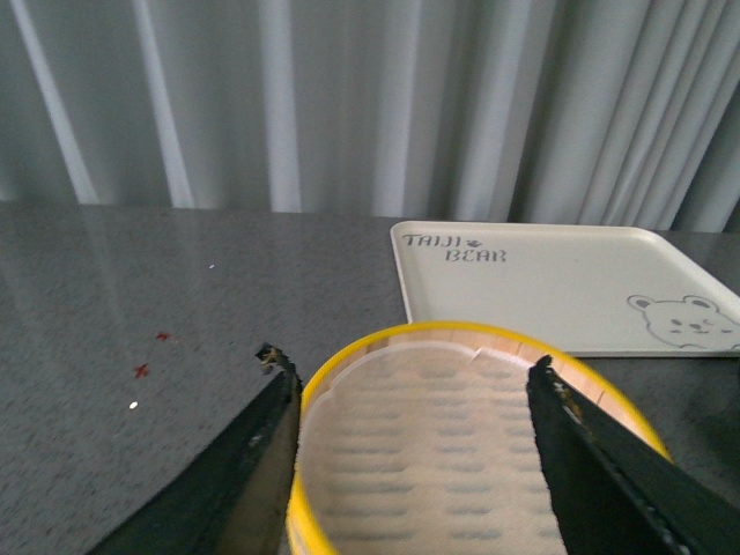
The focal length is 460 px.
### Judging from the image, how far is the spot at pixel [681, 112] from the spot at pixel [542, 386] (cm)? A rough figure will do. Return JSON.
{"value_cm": 69}

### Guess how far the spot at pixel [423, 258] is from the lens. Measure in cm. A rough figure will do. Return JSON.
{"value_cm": 60}

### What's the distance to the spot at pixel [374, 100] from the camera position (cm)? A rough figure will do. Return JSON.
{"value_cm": 61}

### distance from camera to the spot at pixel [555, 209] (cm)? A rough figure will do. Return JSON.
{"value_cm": 70}

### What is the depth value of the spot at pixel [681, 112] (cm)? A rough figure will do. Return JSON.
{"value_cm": 61}

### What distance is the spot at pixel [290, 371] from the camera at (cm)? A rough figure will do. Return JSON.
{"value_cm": 9}

